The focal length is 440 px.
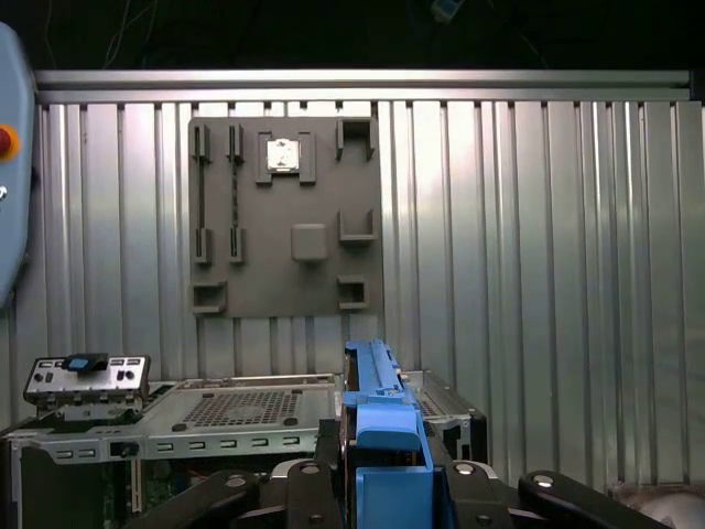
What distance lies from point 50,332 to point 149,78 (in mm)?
294

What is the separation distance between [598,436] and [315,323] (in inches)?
13.94

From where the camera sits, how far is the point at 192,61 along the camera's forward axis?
1.291 meters

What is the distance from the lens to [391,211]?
0.489m

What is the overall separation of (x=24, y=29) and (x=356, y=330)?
146.6 centimetres

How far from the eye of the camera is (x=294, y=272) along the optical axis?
47.3 cm

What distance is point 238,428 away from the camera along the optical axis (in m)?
0.314

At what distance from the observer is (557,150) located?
0.503 metres

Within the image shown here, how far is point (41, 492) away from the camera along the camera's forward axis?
328 mm

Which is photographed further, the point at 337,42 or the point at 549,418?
the point at 337,42

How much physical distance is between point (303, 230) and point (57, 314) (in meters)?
0.316

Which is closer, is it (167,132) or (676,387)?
(167,132)

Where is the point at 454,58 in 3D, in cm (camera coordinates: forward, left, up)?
(134.0, -31.5, 65.4)

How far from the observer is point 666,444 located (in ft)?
1.663

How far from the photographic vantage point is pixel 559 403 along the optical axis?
1.634ft

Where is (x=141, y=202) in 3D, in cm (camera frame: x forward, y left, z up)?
(47.1, 23.0, 7.4)

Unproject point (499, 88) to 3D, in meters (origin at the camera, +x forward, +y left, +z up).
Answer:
(0.500, -0.169, 0.210)

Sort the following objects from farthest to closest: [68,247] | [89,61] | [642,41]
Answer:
[642,41] → [89,61] → [68,247]

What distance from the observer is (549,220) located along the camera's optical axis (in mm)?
501

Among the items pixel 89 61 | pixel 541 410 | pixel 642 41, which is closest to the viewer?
pixel 541 410

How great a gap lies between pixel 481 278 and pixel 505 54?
3.747ft

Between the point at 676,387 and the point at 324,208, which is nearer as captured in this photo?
the point at 324,208

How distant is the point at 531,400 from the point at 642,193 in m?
0.278
